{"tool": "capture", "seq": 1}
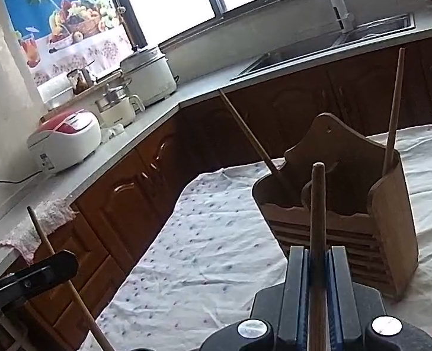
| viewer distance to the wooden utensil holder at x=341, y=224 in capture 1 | 313 millimeters |
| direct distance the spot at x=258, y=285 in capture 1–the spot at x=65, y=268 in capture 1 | 278 millimeters |
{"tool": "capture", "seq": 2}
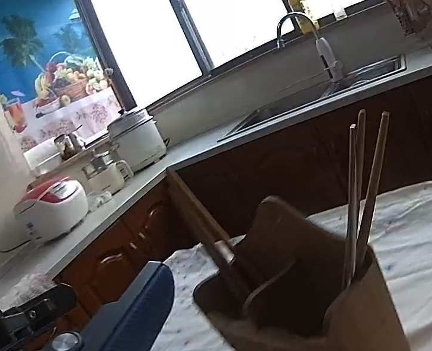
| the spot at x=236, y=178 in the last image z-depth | 1476 millimeters |
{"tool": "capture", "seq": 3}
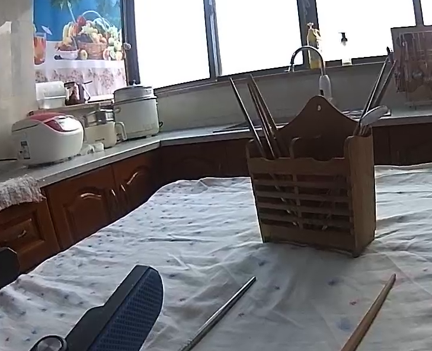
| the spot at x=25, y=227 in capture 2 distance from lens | 1367 millimeters |
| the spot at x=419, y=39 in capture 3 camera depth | 1505 millimeters |
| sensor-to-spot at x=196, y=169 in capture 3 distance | 1695 millimeters |
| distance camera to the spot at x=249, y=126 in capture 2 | 1524 millimeters |
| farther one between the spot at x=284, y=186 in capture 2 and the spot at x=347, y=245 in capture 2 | The spot at x=284, y=186 in capture 2 |
